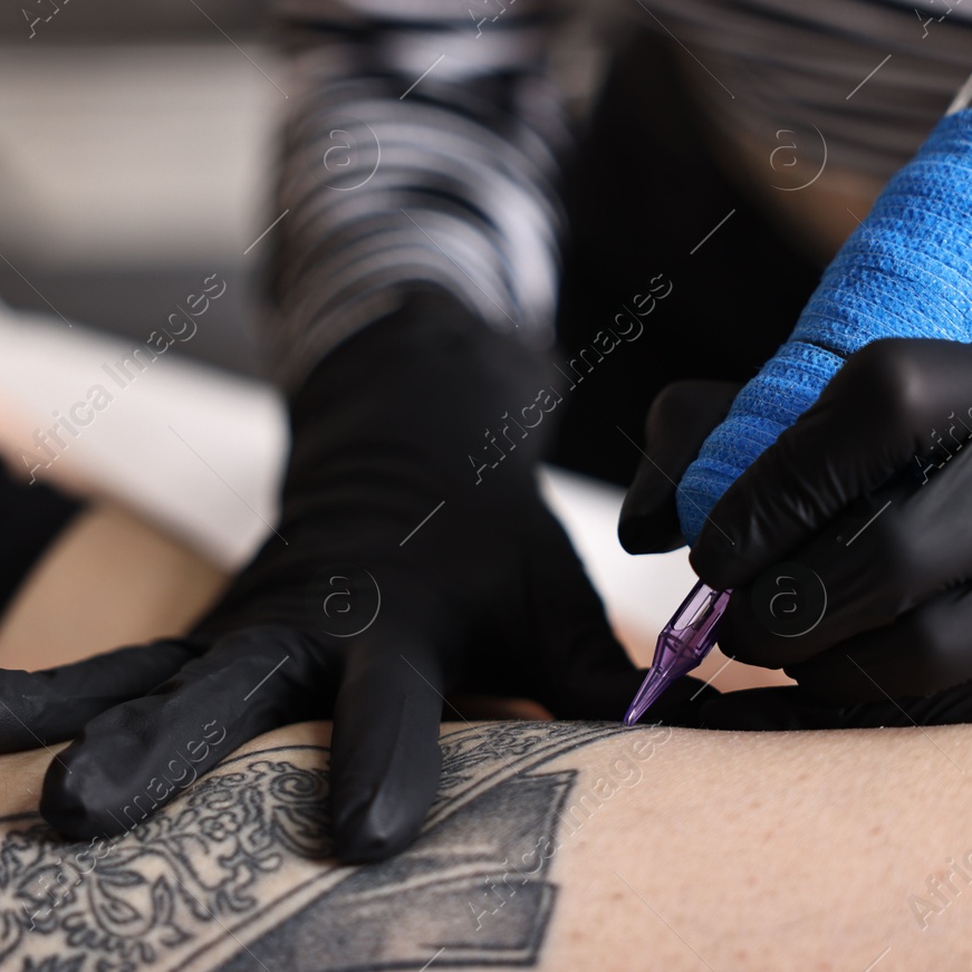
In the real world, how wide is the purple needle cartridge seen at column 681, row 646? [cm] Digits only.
0.8
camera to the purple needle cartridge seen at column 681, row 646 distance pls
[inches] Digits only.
9.3
